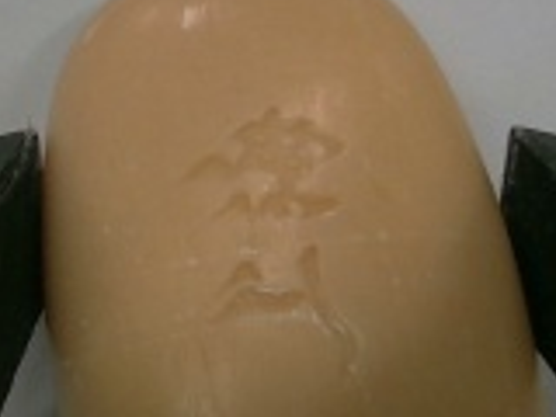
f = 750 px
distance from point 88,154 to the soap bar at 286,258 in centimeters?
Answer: Approximately 2.6 cm.
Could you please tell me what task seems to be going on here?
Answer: Grasping a tan, rounded object
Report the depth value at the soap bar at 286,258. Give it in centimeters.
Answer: Approximately 7.7 cm.
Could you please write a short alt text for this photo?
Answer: A smooth, tan, rounded object with marks pressed into its surface sits between two dark gripper fingers.
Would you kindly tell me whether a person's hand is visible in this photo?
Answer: No, there isn't one.
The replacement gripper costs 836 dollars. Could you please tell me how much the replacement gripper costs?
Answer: The replacement gripper costs 836 dollars.
